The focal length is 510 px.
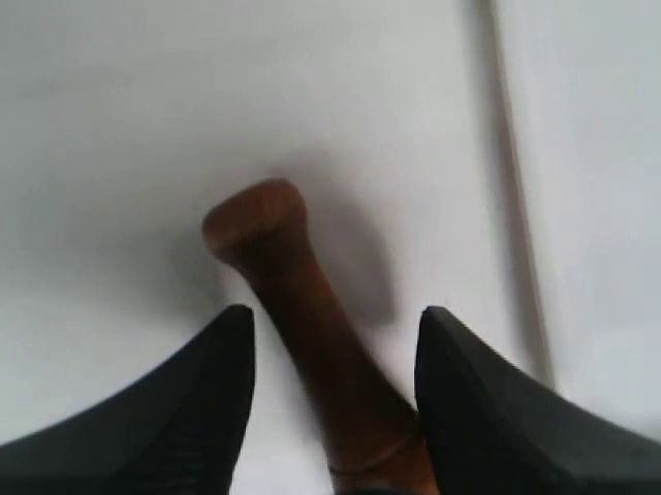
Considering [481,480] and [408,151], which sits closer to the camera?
[481,480]

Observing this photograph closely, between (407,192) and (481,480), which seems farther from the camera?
(407,192)

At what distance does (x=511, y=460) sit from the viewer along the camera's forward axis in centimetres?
6.4

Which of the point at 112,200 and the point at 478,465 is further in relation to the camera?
the point at 112,200

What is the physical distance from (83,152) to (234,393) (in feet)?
0.23

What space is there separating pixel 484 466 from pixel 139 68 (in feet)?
0.37

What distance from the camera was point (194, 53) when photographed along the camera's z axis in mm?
126

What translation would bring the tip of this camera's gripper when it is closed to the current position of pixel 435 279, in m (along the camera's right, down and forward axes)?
(0.027, -0.020, 0.016)

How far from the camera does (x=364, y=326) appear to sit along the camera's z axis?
0.14m

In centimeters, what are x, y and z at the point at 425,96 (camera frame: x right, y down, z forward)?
(2.5, -3.4, 13.3)

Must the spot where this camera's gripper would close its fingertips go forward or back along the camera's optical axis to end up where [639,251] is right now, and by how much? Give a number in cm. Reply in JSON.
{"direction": "forward", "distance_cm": 2.2}

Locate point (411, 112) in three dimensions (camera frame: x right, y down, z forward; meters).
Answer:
(0.021, -0.030, 0.133)

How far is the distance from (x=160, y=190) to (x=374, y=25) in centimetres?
6.8

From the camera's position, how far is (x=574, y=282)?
0.14 m

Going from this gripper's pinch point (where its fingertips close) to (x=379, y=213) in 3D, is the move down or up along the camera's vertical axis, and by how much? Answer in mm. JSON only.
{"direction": "up", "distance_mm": 37}

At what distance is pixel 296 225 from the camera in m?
0.12

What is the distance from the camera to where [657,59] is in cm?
13.9

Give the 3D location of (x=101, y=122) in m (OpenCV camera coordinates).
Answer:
(-0.055, -0.026, 0.124)

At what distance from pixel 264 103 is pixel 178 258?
0.147ft

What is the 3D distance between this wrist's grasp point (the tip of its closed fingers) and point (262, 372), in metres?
0.02

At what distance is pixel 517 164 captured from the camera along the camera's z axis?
0.14 meters

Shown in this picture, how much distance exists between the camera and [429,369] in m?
0.11

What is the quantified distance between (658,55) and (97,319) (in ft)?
0.53

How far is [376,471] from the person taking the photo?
0.353 ft

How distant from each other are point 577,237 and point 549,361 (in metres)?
0.04
